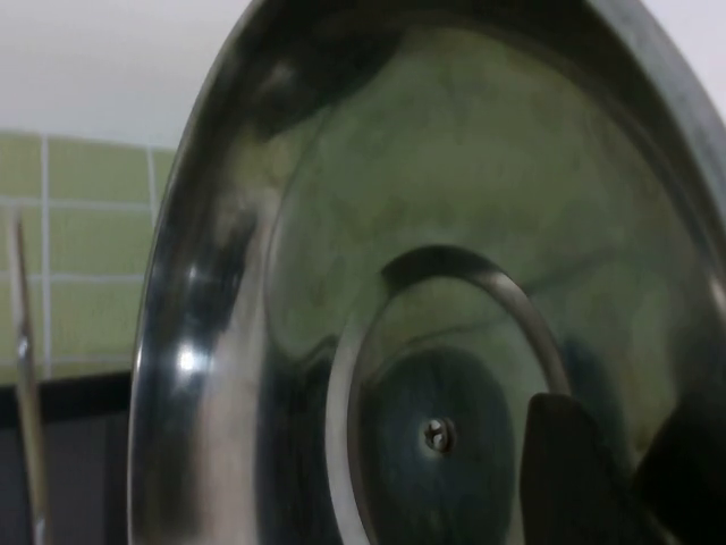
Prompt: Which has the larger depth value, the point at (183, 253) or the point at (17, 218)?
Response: The point at (17, 218) is the more distant one.

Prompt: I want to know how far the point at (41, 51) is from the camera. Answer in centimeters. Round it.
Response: About 37 cm from the camera.

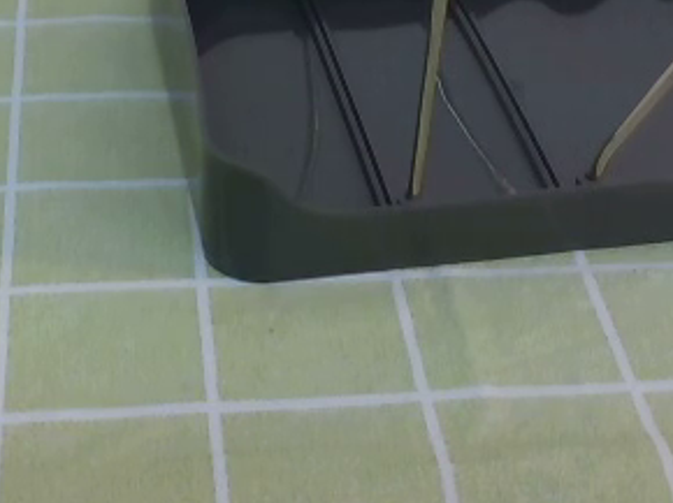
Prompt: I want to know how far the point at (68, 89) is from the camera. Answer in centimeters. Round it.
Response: About 44 cm from the camera.

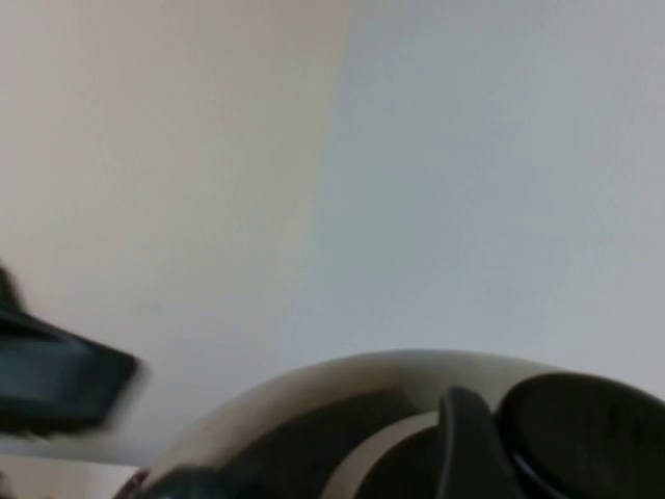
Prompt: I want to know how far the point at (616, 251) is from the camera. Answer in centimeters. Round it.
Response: About 64 cm from the camera.

